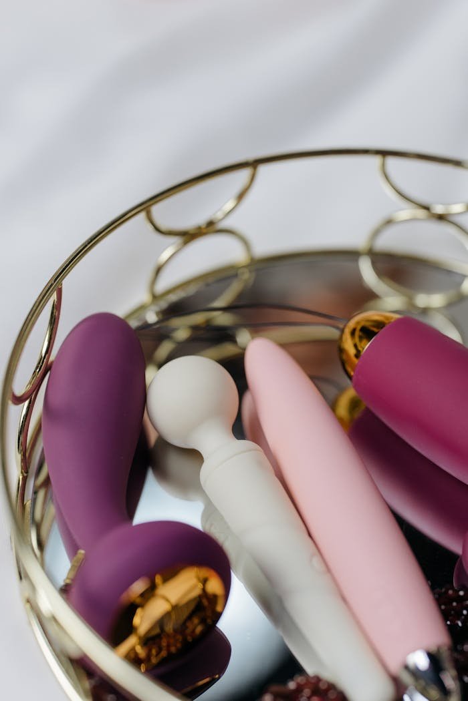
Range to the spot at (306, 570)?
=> 456 mm
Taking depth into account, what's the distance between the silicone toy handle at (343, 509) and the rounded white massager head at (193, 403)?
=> 68 mm
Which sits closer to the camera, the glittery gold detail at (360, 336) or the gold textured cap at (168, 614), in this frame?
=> the gold textured cap
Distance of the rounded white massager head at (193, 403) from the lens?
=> 501 mm
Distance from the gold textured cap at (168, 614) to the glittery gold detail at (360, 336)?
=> 136 mm
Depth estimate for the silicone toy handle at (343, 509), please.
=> 467 mm
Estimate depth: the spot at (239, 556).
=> 478 mm
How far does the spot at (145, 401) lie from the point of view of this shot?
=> 518 mm
